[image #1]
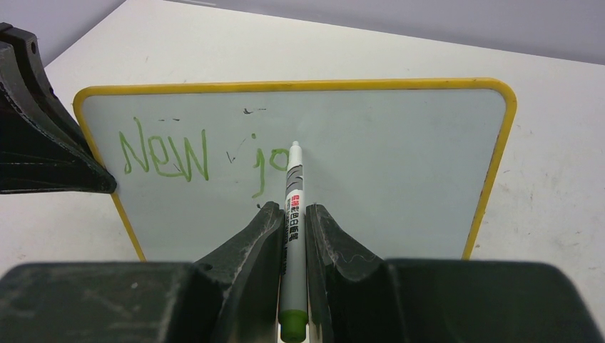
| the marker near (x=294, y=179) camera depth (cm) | 16.8 |
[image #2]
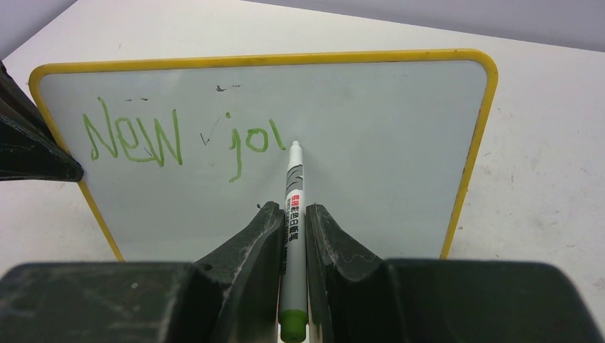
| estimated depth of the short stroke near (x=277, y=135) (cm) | 21.7 |
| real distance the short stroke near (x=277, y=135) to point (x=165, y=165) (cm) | 9.2 |
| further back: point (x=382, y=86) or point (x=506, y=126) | point (x=506, y=126) |
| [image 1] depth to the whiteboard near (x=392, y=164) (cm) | 22.1 |
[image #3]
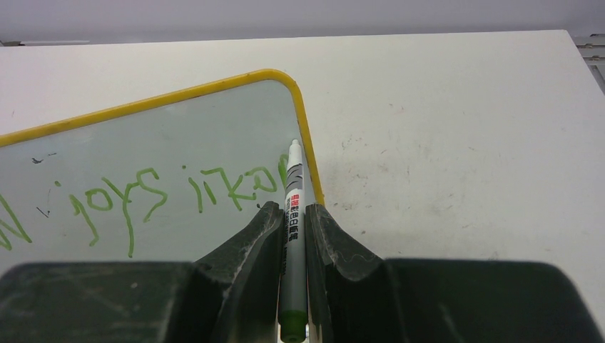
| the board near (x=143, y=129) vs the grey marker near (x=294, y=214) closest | grey marker |
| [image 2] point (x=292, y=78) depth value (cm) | 19.6 |
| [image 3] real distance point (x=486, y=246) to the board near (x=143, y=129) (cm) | 32.8 |
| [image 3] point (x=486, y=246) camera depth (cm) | 31.2 |
